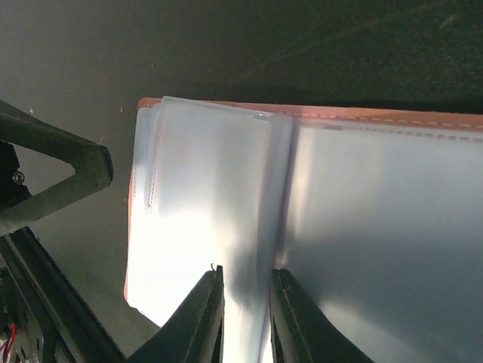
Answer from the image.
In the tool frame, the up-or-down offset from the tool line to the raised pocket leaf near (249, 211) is 0.02 m up.
